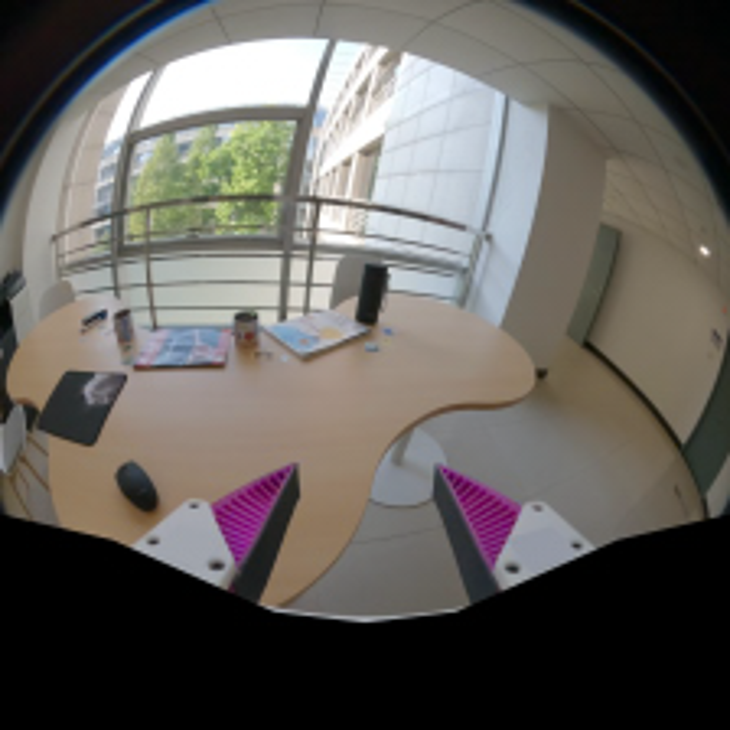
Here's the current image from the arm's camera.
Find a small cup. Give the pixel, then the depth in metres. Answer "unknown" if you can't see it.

(246,327), 0.70 m

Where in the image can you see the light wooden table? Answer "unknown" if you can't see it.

(311,408)

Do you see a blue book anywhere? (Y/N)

Y

